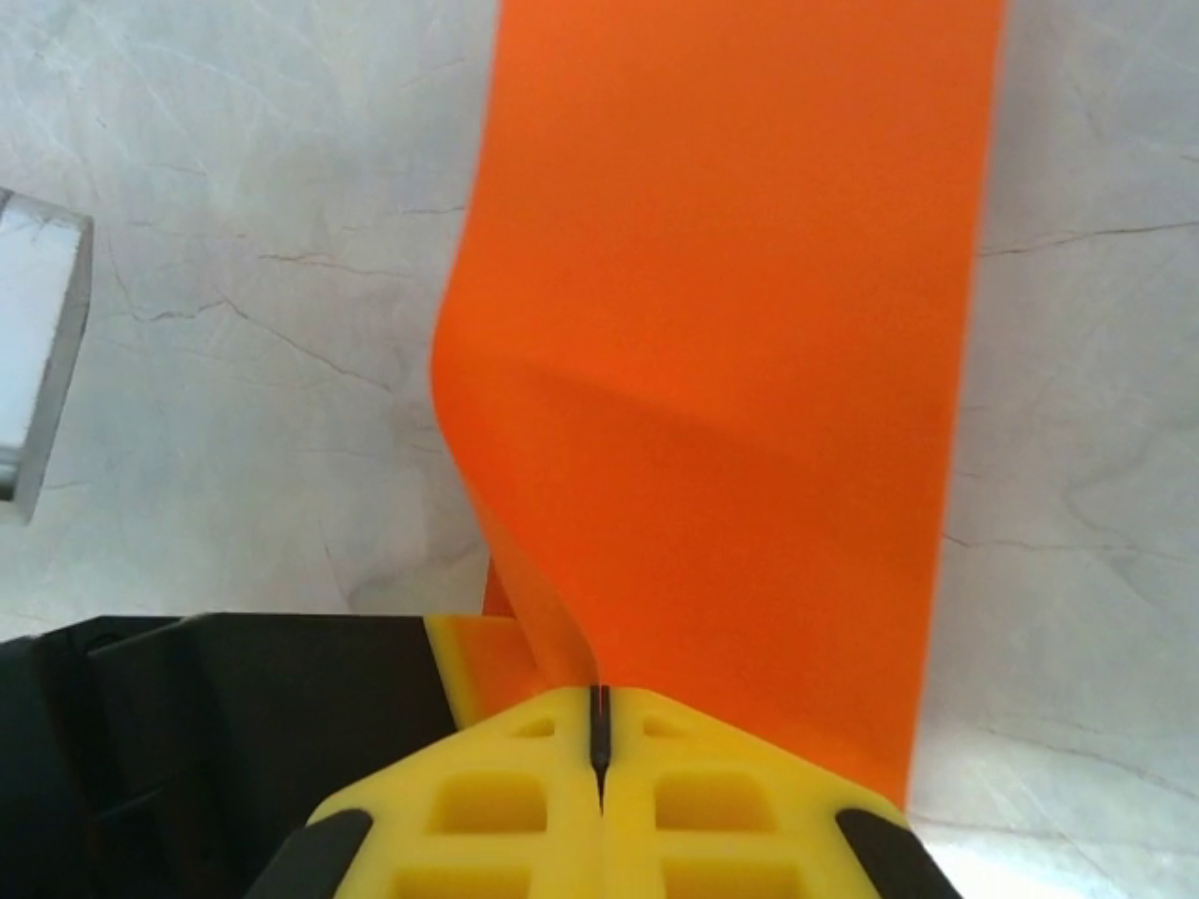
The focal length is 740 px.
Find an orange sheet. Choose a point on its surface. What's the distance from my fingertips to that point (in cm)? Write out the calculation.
Where the fingertips would meet: at (602, 729), depth ~ 9.3 cm
Orange sheet: at (697, 351), depth ~ 14.3 cm
Forward = object depth - fingertip depth = 14.3 - 9.3 = 5.0 cm
Right of the fingertips ~ 1.9 cm
Down from the fingertips ~ -5.5 cm
Distance = sqrt(forward**2 + right**2 + down**2) = sqrt(5.0**2 + 1.9**2 + (-5.5)**2) = 7.7 cm
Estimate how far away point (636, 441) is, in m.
0.15
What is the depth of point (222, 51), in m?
0.20
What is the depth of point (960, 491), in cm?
12.8
